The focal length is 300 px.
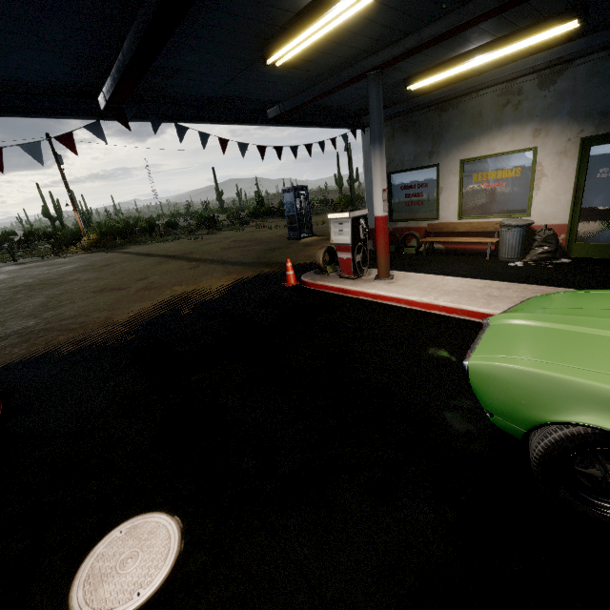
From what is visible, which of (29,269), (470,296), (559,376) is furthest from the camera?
(29,269)

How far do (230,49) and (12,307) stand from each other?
1018 centimetres

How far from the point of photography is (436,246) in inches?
375

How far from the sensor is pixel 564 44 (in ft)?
19.8

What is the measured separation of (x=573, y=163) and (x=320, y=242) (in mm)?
9491

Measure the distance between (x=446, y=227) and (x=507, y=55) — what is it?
12.8 ft

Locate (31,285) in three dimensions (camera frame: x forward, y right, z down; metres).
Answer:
(12.25, -10.97, -0.78)

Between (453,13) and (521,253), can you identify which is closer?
(453,13)

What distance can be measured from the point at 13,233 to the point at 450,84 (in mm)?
102856

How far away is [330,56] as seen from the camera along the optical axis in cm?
514

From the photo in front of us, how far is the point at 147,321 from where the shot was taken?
7.00 metres

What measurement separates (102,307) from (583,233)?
1220 centimetres

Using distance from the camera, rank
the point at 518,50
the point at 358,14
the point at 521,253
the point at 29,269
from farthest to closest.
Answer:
1. the point at 29,269
2. the point at 521,253
3. the point at 518,50
4. the point at 358,14

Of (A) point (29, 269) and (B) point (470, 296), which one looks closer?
(B) point (470, 296)

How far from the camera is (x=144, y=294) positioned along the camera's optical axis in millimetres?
9289

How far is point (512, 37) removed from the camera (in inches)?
206

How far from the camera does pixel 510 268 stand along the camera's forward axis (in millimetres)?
7004

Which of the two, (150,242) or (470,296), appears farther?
(150,242)

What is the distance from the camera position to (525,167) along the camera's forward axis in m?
7.30

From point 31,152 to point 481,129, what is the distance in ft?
31.2

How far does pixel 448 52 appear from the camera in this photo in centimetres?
567

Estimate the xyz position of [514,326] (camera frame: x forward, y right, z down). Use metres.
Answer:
(2.60, 1.78, 0.18)

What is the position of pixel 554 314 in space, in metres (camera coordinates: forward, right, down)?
(2.57, 2.10, 0.08)
